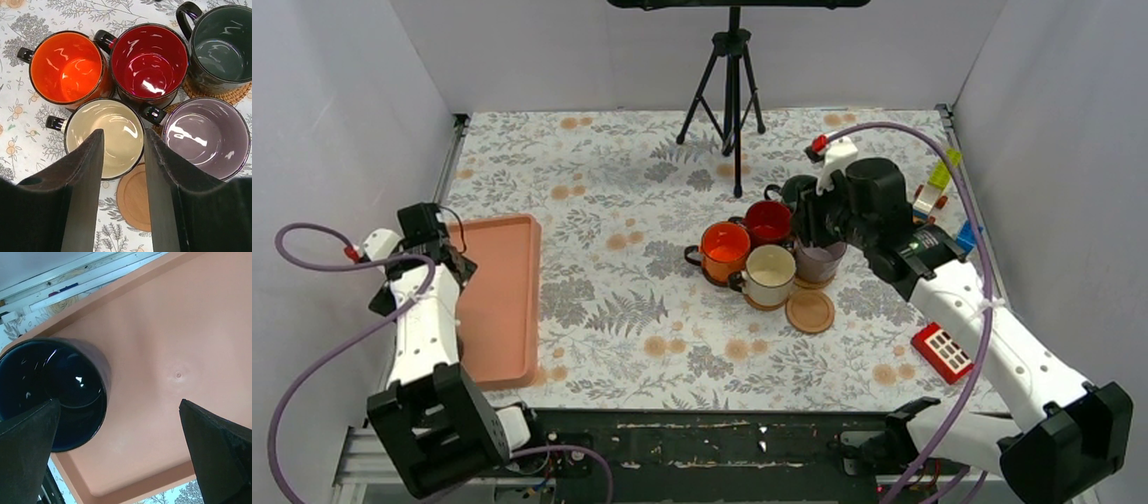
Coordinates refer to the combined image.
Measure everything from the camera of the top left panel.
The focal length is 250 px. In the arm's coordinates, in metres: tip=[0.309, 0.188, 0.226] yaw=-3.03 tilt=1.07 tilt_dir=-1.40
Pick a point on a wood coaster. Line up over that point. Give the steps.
Wood coaster: at (135, 198)
Where the gripper would land: (136, 141)
Gap right in the picture ≈ -0.005 m
Gap up in the picture ≈ -0.073 m
Picture right, in the arm's axes = (cos(yaw), sin(yaw)) = (cos(-3.03), sin(-3.03)) = (-0.994, -0.111)
Picture up, in the arm's axes = (-sin(yaw), cos(yaw)) = (0.111, -0.994)
Move = gap right × picture right + gap up × picture up = -0.005 × (-0.994, -0.111) + (-0.073) × (0.111, -0.994) = (-0.003, 0.073) m
Goal = tip + move = (0.309, 0.188) + (-0.003, 0.073) = (0.306, 0.261) m
Distance to move = √((-0.003)² + 0.073²) = 0.073 m
Lined up to begin with (within 0.02 m)? 0.073 ≥ 0.02, so no
